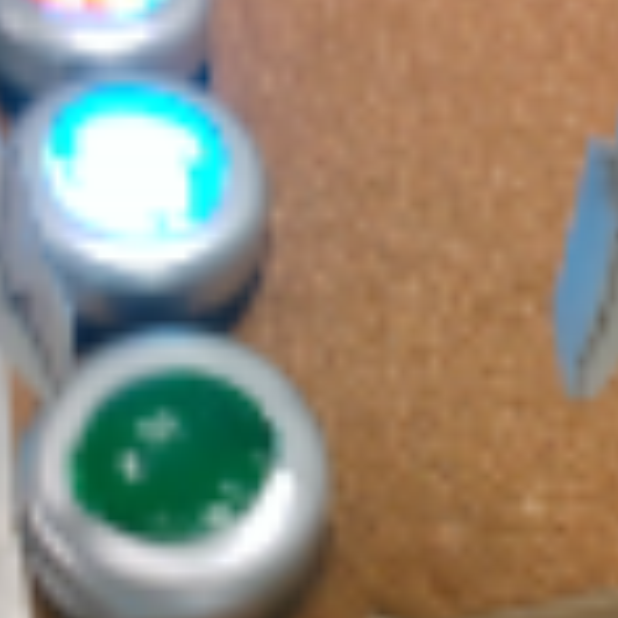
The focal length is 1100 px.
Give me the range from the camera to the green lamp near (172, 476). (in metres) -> 0.225 m.
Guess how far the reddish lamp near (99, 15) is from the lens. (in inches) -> 11.9 in.
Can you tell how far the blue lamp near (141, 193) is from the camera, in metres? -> 0.263 m.
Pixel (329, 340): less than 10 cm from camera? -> No.
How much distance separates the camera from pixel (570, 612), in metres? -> 0.264 m.
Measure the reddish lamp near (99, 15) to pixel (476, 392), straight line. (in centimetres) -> 14.3 cm.
